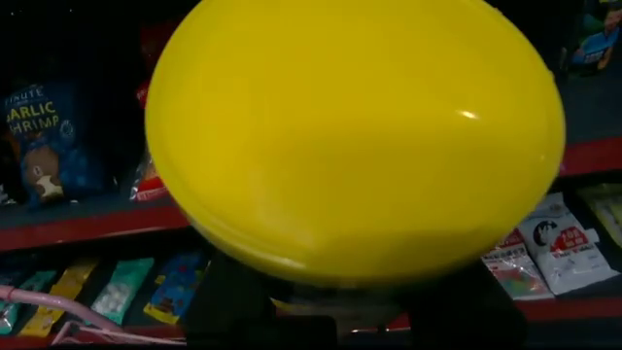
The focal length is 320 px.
**Say which is more distant from the camera: the spot at (116, 191) or the spot at (563, 200).**
the spot at (563, 200)

**Which is further into the scene, the spot at (571, 225) or the spot at (582, 154)?**
the spot at (571, 225)

**Now determine: the spot at (579, 186) or the spot at (526, 294), which is farther from the camera?**
the spot at (579, 186)

**Guess how far the spot at (601, 71) is from the lens.**
51.0 cm

**how far apart the spot at (571, 225) and the spot at (526, 294)**
20.6 cm

**Kindly provide the distance between the spot at (579, 186) and the spot at (116, 191).**
109.4 cm

**Please estimate how far the spot at (601, 71) lies from the spot at (582, 154).**
22.7 cm

